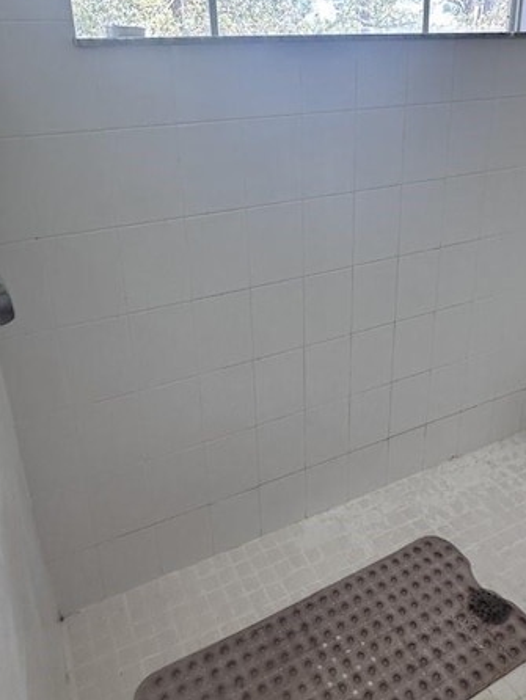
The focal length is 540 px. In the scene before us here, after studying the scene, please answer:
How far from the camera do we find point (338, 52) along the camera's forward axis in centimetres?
127

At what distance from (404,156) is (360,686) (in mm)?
1369

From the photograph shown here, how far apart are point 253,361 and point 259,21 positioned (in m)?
0.93

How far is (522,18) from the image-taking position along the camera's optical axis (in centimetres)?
158

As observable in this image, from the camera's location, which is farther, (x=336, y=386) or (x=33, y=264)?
(x=336, y=386)

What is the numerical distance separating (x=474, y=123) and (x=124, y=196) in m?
1.06

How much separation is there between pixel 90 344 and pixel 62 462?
33 cm

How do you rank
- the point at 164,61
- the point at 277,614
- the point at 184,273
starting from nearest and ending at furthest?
the point at 164,61 < the point at 184,273 < the point at 277,614

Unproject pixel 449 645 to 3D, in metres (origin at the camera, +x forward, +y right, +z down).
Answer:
(1.54, 0.48, 0.74)

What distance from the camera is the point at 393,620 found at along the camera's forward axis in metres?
1.60

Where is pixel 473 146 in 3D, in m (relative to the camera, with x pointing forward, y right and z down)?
(1.57, 0.64, -0.63)

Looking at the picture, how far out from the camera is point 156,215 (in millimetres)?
1276

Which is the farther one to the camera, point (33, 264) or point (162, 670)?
point (162, 670)

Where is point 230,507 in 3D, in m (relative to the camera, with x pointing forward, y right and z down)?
(1.76, -0.11, 0.46)

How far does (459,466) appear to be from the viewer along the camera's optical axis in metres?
2.14

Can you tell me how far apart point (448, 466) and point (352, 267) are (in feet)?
3.18

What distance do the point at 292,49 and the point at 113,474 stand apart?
3.98 ft

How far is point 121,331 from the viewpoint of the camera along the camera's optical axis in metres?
1.37

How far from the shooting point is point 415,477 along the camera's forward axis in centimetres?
209

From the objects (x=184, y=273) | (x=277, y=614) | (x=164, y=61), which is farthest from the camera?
(x=277, y=614)

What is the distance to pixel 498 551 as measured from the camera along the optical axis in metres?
1.80

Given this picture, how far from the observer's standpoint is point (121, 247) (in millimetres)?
1275

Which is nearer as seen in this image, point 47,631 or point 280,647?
point 47,631
